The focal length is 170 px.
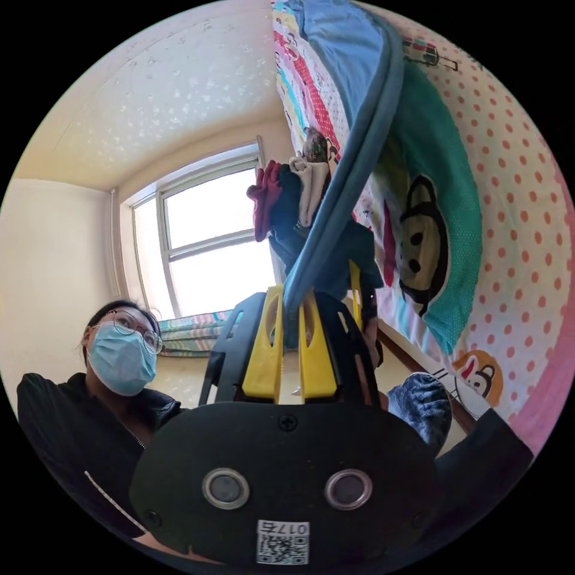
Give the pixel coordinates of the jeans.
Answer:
[353, 78]

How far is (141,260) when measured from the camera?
5.109 feet

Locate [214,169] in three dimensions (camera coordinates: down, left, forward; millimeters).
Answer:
(-1148, 676, 1221)

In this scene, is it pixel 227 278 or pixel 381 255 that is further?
pixel 227 278

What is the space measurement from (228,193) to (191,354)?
1.536 meters

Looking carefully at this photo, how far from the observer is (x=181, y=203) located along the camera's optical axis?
4.467 feet

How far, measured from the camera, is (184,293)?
1.577 meters

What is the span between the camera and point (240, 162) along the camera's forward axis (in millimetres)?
1188

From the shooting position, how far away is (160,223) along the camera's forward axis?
1.403 metres

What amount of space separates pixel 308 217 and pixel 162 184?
1758 millimetres

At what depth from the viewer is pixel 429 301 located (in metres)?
0.158

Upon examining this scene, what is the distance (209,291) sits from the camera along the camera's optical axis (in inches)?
60.45

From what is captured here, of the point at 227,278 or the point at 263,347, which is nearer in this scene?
the point at 263,347

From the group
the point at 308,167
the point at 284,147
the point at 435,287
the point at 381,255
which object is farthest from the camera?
the point at 284,147

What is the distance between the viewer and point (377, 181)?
21.7cm

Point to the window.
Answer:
(209, 239)

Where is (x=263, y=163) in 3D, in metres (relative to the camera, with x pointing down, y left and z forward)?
(-1.050, 0.188, 1.107)

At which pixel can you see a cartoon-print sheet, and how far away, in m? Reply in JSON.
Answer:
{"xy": [431, 228], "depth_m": 0.144}

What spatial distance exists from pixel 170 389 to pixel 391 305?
5.183ft

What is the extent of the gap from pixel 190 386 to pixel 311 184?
150.6cm
